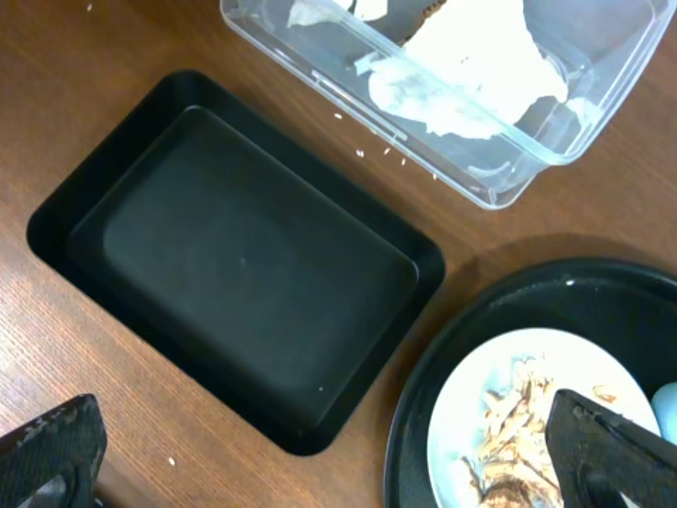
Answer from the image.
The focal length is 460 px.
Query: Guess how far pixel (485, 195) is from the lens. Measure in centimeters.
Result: I'd estimate 40.5 cm.
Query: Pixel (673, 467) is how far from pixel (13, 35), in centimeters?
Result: roughly 52.8 cm
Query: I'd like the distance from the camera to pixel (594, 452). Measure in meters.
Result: 0.080 m or so.
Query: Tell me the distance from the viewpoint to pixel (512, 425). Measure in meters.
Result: Around 0.359 m.
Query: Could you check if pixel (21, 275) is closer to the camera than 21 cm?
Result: no
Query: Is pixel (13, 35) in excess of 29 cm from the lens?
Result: yes
